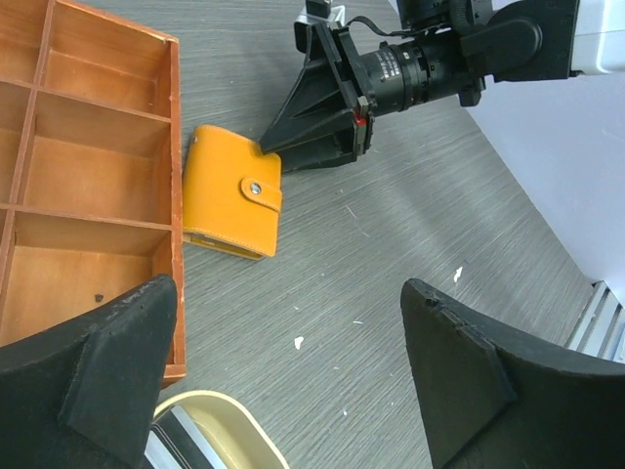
Looking at the table at pixel (389, 254) and pixel (471, 175), the camera sits closer to the table at pixel (389, 254).
Along the camera's viewing axis, the card holder at pixel (230, 191) is thirty-two centimetres out.
The compartment tray at pixel (174, 147) appears at a camera distance of twenty-eight centimetres.
From where the picture was taken, pixel (619, 215) is about sixty-two centimetres away.
Relative to the camera, pixel (589, 334) sits at a depth of fifty-eight centimetres.
Of pixel (416, 413) and pixel (345, 228), the more remote from the camera is pixel (345, 228).
Measured from the camera, pixel (542, 57) is thirty-one centimetres away.
